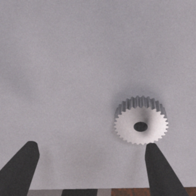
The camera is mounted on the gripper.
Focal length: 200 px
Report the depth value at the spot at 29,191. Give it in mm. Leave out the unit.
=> 1121
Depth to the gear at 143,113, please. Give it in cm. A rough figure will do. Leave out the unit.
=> 13
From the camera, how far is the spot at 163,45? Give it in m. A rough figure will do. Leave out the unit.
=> 0.11
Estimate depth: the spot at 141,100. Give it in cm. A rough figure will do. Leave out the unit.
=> 13
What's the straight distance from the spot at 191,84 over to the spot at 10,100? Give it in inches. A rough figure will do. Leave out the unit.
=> 5
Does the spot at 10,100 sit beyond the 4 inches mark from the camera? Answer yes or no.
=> Yes
